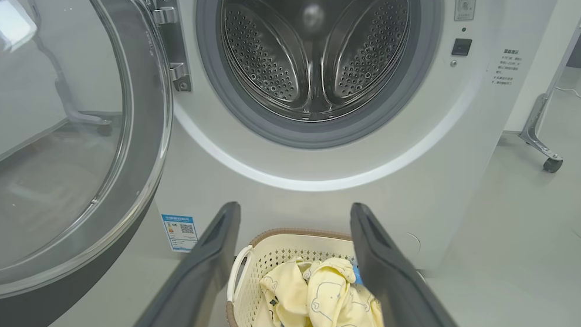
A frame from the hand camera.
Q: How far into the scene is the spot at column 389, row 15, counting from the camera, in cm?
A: It's 38cm away.
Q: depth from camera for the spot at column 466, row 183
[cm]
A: It's 47cm away.
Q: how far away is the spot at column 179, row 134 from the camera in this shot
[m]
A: About 0.47m from the camera.
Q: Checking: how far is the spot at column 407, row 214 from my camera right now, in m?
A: 0.52m.
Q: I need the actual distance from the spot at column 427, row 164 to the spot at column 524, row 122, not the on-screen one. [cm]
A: About 95cm, straight-line.
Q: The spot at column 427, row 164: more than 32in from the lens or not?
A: no
